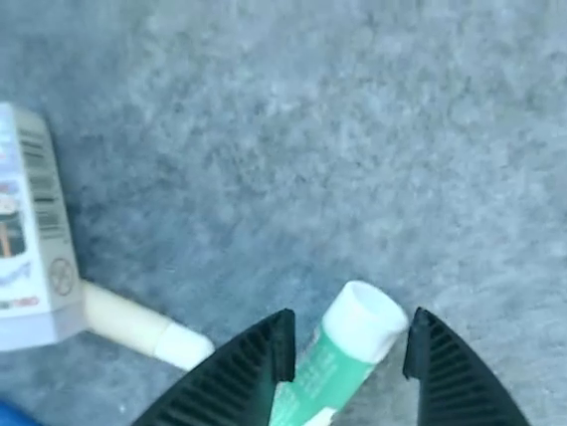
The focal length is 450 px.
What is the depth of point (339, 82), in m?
0.110
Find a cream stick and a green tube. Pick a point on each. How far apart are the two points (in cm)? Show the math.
Cream stick: pixel (140, 322), depth ≈ 12.9 cm
Green tube: pixel (323, 382), depth ≈ 11.7 cm
Offset in the image plane ≈ 5.4 cm
Depth offset = 12.9 − 11.7 = 1.2 cm
Total distance = √(offset in the image plane² + depth offset²) = √(5.4² + 1.2²) = 5.5 cm
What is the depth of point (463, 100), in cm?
10.8
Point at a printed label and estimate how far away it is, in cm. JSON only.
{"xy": [30, 229], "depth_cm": 10.8}
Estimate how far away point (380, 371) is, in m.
0.136
